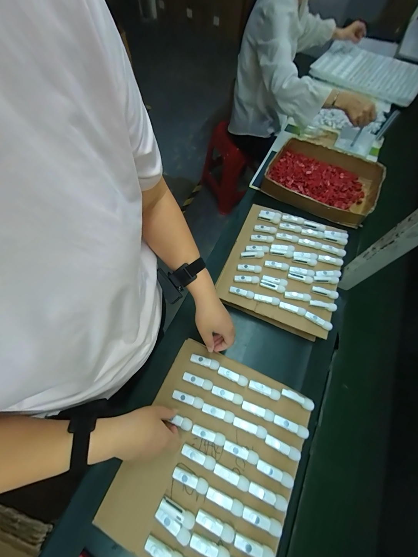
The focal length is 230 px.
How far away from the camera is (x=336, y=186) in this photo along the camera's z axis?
0.784 m

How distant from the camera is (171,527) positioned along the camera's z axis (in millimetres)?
375

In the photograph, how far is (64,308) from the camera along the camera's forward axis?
0.206 metres

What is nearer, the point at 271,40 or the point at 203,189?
the point at 271,40

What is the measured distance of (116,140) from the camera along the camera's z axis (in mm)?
207

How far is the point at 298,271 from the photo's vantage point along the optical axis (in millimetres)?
614

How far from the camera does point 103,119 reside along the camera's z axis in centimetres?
18.9

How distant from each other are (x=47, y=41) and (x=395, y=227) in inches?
22.46

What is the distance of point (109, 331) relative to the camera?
0.861 feet

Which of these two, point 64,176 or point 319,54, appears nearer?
point 64,176

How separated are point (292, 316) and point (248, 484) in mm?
347

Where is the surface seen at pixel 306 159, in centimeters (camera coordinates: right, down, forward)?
(36.8, -44.9, 85.5)

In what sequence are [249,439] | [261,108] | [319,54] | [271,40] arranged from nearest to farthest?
[249,439] < [271,40] < [261,108] < [319,54]

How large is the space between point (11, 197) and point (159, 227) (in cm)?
25.0

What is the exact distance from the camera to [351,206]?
76.6cm

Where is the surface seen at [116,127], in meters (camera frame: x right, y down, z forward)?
(-0.082, -0.133, 0.201)

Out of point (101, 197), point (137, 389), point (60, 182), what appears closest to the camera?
point (60, 182)

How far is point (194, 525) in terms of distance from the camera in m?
0.383

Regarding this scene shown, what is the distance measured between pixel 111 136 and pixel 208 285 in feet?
0.908

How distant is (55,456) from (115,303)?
23.6 centimetres

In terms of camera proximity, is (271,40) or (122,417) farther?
(271,40)

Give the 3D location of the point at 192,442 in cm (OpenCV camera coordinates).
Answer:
(-3.1, 31.5, 43.7)

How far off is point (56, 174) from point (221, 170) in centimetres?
146.8
